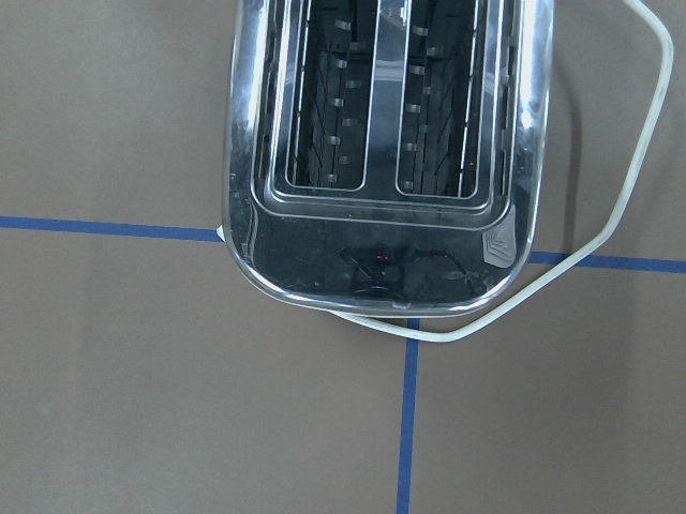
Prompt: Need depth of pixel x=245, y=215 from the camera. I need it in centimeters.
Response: 23.4 cm

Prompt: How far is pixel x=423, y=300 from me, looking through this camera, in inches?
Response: 9.0 in

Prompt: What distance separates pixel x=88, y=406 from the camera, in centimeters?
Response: 41.5 cm

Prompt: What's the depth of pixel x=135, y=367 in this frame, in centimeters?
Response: 41.5 cm

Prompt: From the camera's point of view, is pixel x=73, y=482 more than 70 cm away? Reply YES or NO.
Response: NO

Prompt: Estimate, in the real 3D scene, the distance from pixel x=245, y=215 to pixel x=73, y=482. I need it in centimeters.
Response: 32.5 cm

